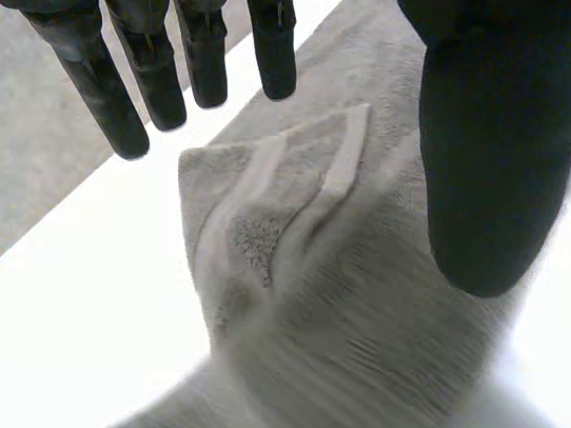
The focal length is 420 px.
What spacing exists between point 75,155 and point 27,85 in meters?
0.114

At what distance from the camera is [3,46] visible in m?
0.559

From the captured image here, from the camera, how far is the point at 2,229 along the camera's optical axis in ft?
2.030

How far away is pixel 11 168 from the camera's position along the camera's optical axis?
1.975 feet

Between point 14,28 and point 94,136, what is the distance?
17.1 cm

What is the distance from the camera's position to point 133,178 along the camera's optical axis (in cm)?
54.1

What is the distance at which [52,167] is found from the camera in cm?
63.0

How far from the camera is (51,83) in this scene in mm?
599

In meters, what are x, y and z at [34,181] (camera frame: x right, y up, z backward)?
(-0.383, 0.049, -0.623)

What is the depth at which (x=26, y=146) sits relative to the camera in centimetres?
60.5

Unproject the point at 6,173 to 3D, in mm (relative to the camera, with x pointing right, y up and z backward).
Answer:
(-411, 60, -602)

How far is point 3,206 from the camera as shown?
2.005ft

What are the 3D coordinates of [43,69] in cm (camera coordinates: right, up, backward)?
(-34.7, 20.8, -58.9)

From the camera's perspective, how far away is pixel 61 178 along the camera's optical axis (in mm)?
641

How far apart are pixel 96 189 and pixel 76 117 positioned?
0.129 m
